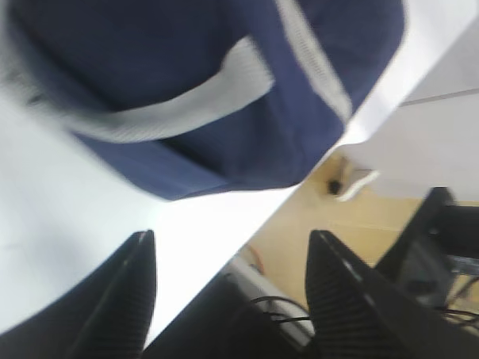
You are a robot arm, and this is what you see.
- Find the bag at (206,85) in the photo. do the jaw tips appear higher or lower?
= lower
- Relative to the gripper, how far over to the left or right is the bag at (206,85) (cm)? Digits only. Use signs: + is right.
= -1.0
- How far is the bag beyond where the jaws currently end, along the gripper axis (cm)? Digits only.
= 5.0
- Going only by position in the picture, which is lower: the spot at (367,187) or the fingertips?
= the fingertips
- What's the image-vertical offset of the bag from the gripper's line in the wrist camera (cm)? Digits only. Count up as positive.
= +4.4
